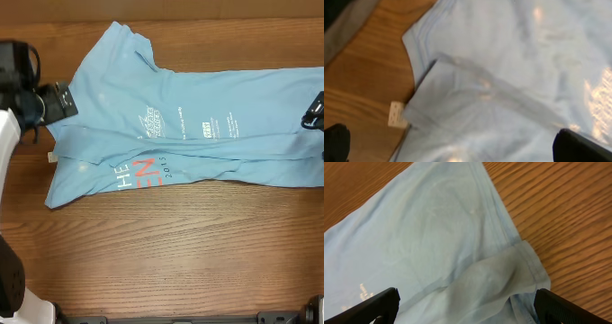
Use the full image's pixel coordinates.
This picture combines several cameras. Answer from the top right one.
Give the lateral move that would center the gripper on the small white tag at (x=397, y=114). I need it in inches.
left by 2.3

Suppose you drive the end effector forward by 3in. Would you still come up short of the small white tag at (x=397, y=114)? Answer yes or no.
Yes.

